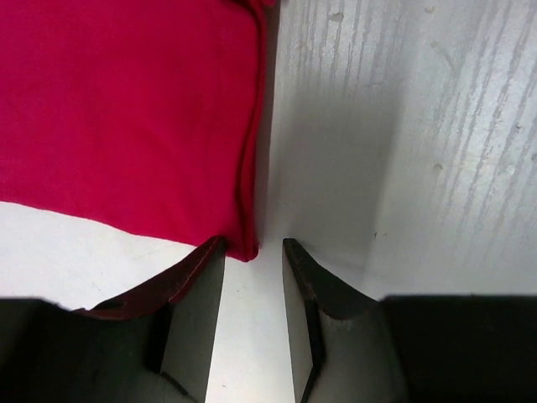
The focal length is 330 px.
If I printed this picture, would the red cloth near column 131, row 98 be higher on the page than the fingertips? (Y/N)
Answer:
Y
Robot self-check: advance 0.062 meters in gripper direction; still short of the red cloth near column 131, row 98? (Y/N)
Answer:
N
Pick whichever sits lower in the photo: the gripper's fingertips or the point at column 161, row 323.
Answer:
the point at column 161, row 323
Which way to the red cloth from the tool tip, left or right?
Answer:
left
